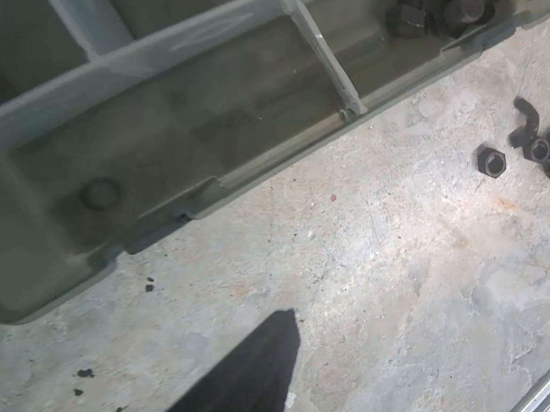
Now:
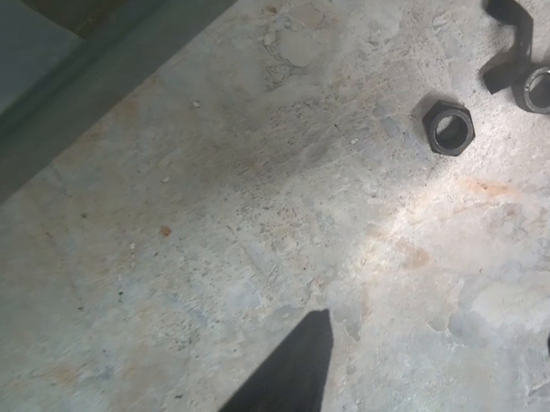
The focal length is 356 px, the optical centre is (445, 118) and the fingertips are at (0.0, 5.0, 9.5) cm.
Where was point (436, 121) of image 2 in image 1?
[488, 157]
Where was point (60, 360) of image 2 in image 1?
[242, 277]
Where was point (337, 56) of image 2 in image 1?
[443, 115]
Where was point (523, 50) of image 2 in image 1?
[532, 128]
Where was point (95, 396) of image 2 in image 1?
[252, 310]
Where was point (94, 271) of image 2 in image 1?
[286, 217]
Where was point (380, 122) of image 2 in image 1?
[456, 154]
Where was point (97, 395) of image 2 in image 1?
[253, 310]
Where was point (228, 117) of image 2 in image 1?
[384, 137]
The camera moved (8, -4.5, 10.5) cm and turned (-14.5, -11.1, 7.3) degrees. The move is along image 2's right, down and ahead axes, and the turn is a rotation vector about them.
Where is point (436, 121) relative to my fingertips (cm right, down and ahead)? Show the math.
In image 1: (488, 157)
Lens distortion: small
Corrected for the turn = (488, 157) rotated by (14.5, 11.1, -7.3) degrees = (560, 55)
Shift in x = 560 - 436 = 124 px
Pixels from centre = 560 - 445 = 115 px
Depth = (focal length * move right - pixels from centre * move ahead) / shift = (356 * 8 - 115 * 10.5) / 124 = (2848 - 1207.5) / 124 = 1640.5 / 124 = 13.2 cm
Right of the camera = (x - centre x) * depth / focal length = (436 - 445) * 13.2 / 356 = -0.3 cm
Down from the camera = (y - centre y) * depth / focal length = (121 - 118) * 13.2 / 356 = 0.1 cm
From the fingertips = (right, down, depth) - fingertips = (-0.3, 0.1, 13.2) - (0.0, 5.0, 9.5) = (-0.3, -4.9, 3.7) cm
Between the fingers? no
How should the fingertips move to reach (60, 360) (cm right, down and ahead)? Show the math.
In image 1: (242, 277)
Lens distortion: small
Corrected for the turn = (242, 277) rotated by (14.5, 11.1, -7.3) degrees = (350, 187)
Shift in x = 350 - 60 = 290 px
Pixels from centre = 350 - 445 = -95 px
Depth = (focal length * move right - pixels from centre * move ahead) / shift = (356 * 8 - (-95) * 10.5) / 290 = (2848 - (-997.5)) / 290 = 3845.5 / 290 = 13.3 cm
Right of the camera: about -14.5 cm
Down from the camera: about 8.5 cm
From the fingertips = (right, down, depth) - fingertips = (-14.5, 8.5, 13.3) - (0.0, 5.0, 9.5) = (-14.5, 3.5, 3.8) cm
Between the fingers? no
